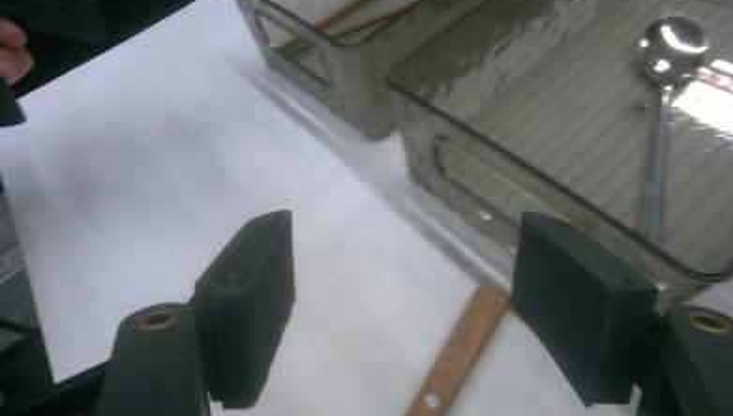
what depth is pixel <662, 173> at
[A] 11.9cm
[B] 41.8cm
[C] 22.3cm
[D] 6.4cm
[C]

depth of pixel <321, 390>
[A] 19.9cm
[B] 8.2cm
[C] 12.8cm
[A]

Report the point-to-point distance between pixel <593, 312> and pixel <385, 177>.
[A] 19.5cm
[B] 52.0cm
[C] 31.9cm
[A]

Is the handle at <452, 362> farther from the camera than pixel <229, 310>, or is it the other way around?
[A] the handle at <452, 362>
[B] pixel <229, 310>
[A]

Estimate the camera's range to pixel <385, 177>.
[A] 8.6cm
[B] 15.0cm
[C] 45.7cm
[D] 26.1cm
[D]

Are the camera and pixel <537, 47> separated by more than 40cm?
[A] Yes
[B] No
[B]

Calculate the distance from the handle at <452, 362> to pixel <662, 173>.
[A] 1.5cm
[B] 3.3cm
[C] 15.8cm
[D] 7.3cm
[C]

